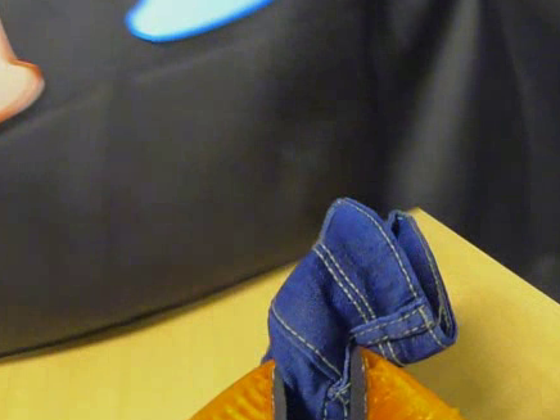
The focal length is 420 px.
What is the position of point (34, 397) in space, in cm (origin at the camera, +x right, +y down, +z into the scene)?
(-33.9, 29.3, 42.7)

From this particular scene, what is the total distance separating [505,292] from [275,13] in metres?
0.461

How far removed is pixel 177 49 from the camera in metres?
0.403

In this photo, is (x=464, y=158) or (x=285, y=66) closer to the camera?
(x=285, y=66)

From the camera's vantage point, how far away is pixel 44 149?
0.386 metres

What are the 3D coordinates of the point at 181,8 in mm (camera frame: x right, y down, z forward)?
(-111, -241, 381)

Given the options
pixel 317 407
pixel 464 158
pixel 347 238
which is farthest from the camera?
pixel 464 158

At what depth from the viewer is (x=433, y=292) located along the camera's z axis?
0.169 metres

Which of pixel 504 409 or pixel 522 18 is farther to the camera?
pixel 522 18

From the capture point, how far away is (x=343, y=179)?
59.0 centimetres

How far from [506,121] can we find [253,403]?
2.348 feet

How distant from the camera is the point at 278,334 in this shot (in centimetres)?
16.2

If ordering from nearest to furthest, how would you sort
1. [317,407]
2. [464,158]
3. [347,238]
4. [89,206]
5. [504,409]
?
[317,407], [347,238], [504,409], [89,206], [464,158]

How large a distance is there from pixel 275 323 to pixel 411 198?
55.1cm

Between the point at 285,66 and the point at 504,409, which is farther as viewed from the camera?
the point at 285,66

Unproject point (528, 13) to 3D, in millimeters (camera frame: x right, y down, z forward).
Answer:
(390, -350, 490)

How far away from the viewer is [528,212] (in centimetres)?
71.7

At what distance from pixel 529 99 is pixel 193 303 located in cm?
66.8

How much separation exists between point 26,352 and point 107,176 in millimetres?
375

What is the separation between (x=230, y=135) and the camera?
18.78 inches

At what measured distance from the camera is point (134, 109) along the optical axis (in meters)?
0.413

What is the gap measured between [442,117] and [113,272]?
56.2cm

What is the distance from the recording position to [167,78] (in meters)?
0.414
